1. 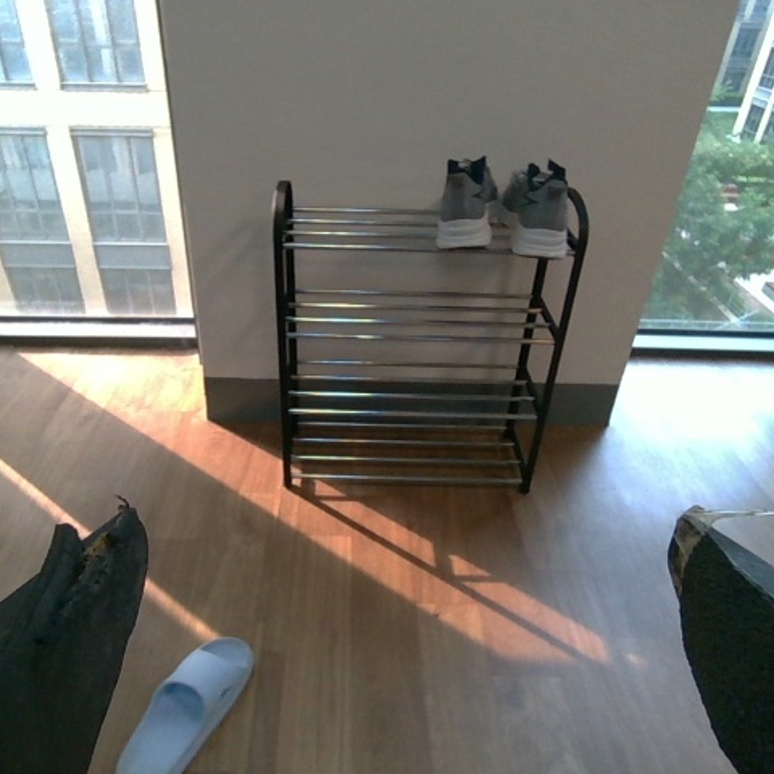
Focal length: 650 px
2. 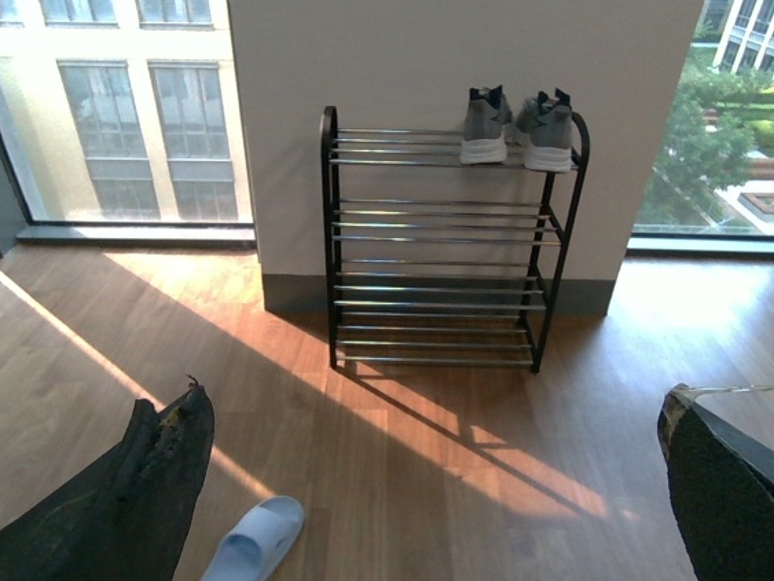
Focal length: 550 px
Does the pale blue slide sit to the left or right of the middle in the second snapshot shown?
left

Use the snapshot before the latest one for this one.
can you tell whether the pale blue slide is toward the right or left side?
left

